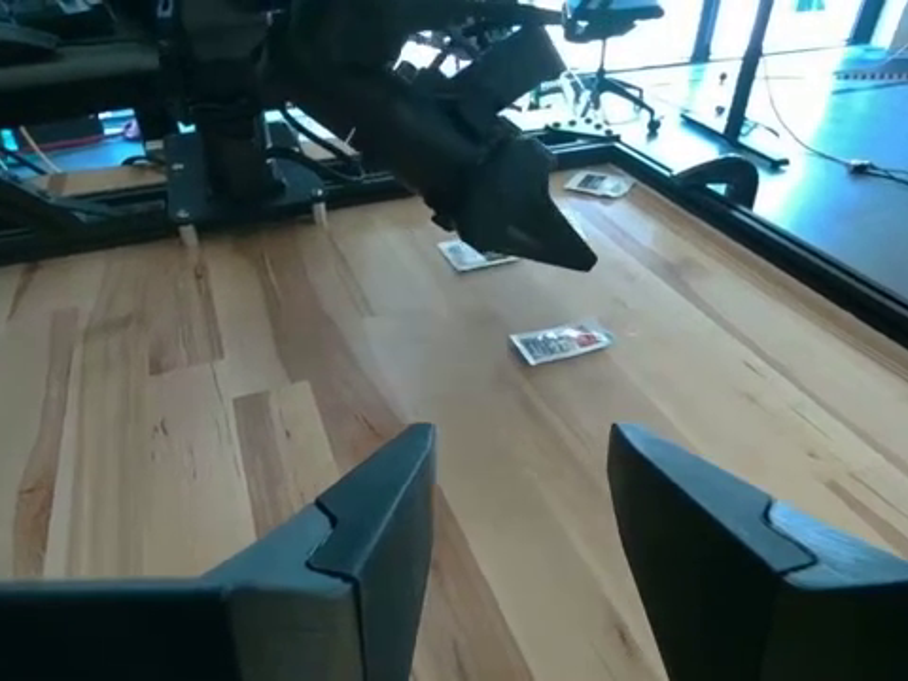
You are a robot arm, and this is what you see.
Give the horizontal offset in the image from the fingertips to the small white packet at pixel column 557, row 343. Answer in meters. Right: 0.041 meters.
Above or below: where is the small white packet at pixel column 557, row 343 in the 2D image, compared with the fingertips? Above.
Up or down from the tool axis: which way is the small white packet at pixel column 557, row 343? Down.
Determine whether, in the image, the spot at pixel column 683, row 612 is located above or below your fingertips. Below.
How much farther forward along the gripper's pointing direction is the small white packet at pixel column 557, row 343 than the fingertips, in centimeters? 27.3 centimeters.
